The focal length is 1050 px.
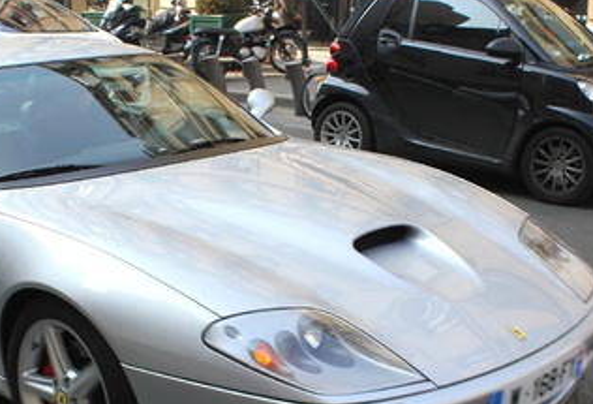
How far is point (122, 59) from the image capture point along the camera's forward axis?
4.80 m

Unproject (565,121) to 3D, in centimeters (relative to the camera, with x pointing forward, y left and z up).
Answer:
(835, -209, 62)

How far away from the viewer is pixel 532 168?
8625mm

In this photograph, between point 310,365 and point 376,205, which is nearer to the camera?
point 310,365

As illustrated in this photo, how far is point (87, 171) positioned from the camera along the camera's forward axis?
12.8 feet

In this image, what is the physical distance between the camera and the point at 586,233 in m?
7.37

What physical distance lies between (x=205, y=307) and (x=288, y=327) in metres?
0.24

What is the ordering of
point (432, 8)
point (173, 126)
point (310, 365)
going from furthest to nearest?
point (432, 8)
point (173, 126)
point (310, 365)

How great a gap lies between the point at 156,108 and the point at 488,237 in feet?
5.09

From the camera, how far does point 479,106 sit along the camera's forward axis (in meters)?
8.84

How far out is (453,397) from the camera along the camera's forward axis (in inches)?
112

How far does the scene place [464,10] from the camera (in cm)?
903

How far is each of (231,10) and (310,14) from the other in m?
2.08

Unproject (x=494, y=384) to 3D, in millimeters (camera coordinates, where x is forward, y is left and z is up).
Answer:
(2937, -553, -510)

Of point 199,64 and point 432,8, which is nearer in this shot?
point 432,8

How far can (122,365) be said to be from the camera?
2.97 meters

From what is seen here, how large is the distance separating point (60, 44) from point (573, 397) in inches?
110

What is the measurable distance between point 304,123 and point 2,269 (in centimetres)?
988

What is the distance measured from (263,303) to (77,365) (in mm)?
751

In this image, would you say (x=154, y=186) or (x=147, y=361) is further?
(x=154, y=186)

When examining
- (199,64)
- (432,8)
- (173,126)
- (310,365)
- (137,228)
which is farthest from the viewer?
(199,64)

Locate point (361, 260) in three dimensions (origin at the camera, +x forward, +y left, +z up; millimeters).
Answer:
(3291, -202, -183)

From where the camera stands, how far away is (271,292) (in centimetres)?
298
